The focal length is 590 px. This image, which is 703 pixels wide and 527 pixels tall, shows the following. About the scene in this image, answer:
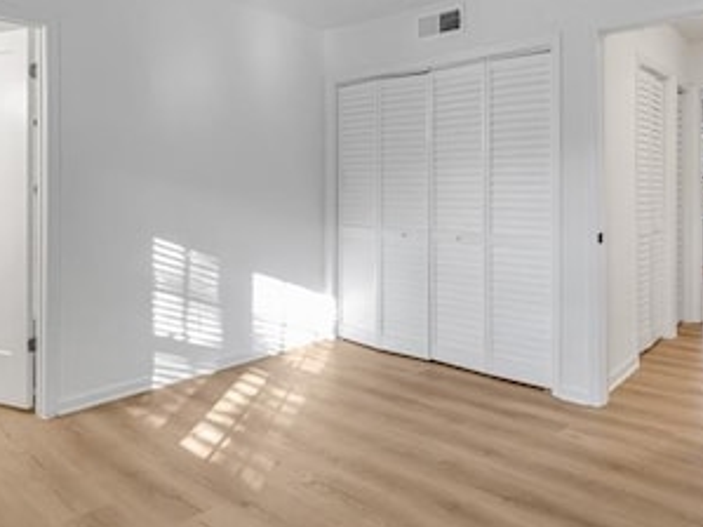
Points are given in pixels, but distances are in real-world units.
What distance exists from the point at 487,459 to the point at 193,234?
223 cm

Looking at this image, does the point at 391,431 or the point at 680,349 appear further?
the point at 680,349

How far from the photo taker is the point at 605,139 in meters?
3.16

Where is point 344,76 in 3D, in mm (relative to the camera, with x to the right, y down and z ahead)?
(-35, -1473, 4459)

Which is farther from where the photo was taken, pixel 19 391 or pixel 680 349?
pixel 680 349

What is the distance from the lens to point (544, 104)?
10.8 feet

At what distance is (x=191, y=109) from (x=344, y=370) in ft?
6.40

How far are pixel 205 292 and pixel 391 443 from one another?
1.67 meters

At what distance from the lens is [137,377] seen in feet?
12.1

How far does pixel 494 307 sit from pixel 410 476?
145 centimetres

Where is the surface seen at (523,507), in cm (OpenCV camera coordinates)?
(67, 90, 235)

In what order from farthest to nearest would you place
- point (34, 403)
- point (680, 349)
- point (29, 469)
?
1. point (680, 349)
2. point (34, 403)
3. point (29, 469)

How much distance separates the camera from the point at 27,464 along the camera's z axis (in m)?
2.87

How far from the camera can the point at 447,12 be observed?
370cm

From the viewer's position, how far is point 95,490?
8.60 ft

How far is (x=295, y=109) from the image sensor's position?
4.42 meters

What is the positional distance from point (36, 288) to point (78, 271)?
0.21 m

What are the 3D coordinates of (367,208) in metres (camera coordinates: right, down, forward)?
(0.15, -0.45, 4.44)

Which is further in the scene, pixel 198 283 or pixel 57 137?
pixel 198 283

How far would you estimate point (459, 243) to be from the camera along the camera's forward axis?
12.8ft

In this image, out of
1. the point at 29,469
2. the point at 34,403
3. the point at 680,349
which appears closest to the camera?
the point at 29,469

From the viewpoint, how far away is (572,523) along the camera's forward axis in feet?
7.31

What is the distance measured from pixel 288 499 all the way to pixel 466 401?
1320 millimetres
